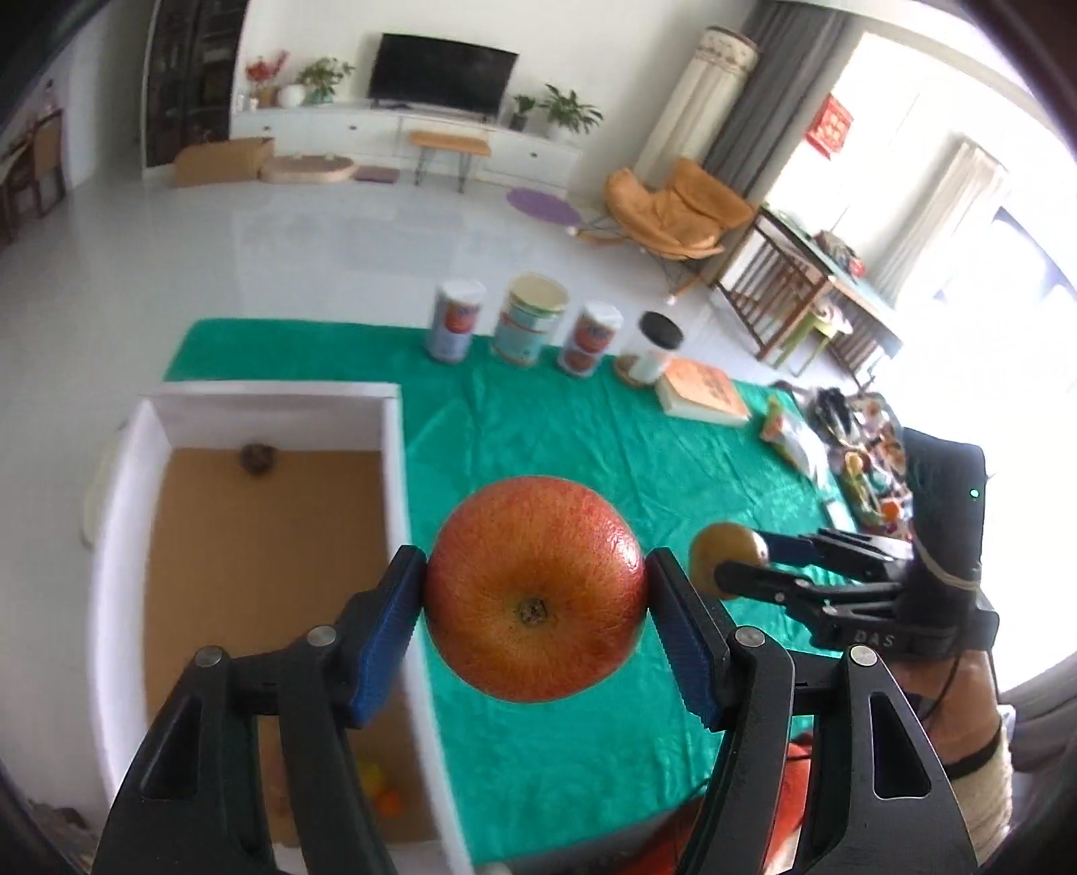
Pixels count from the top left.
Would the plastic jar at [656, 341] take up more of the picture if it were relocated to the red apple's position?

yes

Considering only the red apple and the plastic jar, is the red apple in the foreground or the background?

the foreground

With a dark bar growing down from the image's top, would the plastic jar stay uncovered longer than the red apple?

no

